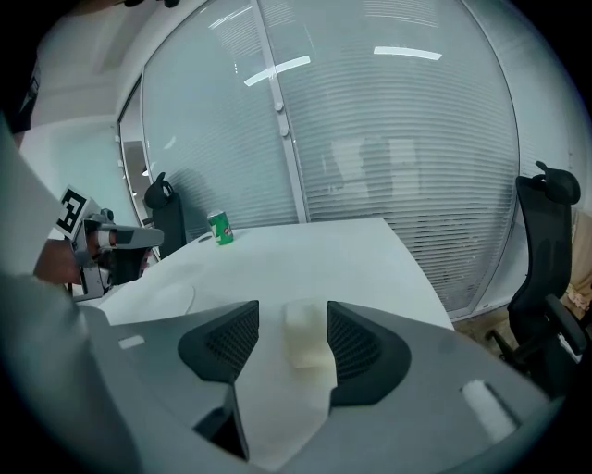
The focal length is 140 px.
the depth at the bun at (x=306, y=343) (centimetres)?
Seen from the camera, the bun at (x=306, y=343) lies at a depth of 13.0 cm.

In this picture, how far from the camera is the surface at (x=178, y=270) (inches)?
The camera sees the surface at (x=178, y=270) at a depth of 13.2 in.

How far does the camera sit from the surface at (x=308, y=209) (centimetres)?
The z-distance from the camera to the surface at (x=308, y=209) is 53.5 cm.

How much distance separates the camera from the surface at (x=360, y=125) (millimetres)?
The distance from the camera to the surface at (x=360, y=125) is 360 mm.

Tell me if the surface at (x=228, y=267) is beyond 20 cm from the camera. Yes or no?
yes

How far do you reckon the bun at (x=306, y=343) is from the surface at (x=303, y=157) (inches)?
The straight-line distance between the bun at (x=306, y=343) and the surface at (x=303, y=157) is 20.1 in.

